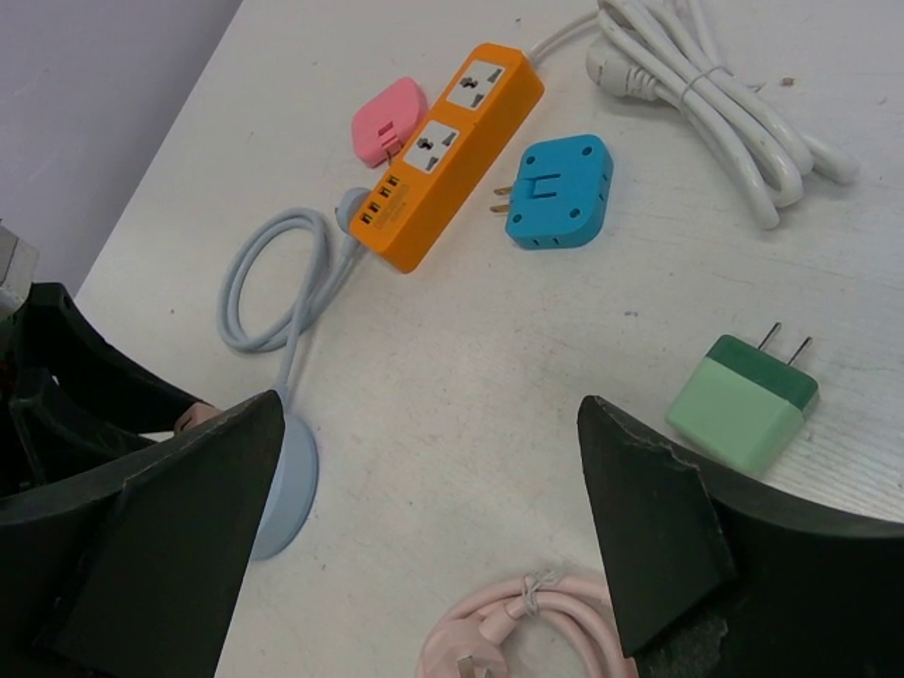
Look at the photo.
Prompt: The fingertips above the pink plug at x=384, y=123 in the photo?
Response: No.

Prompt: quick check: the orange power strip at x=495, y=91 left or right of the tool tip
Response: I'm going with right.

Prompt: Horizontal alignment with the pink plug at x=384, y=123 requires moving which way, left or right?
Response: Easy: left.

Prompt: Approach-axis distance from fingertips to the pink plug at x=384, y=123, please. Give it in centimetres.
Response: The pink plug at x=384, y=123 is 32.3 centimetres ahead.

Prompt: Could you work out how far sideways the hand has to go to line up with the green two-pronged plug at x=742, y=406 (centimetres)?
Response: 11.9 centimetres to the right, roughly.

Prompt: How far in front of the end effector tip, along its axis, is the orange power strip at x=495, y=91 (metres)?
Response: Still 0.264 metres.

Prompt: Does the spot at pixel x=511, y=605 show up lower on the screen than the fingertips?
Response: Yes.

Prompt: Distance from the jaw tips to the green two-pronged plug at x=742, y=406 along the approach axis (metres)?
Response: About 0.037 metres, forward only.

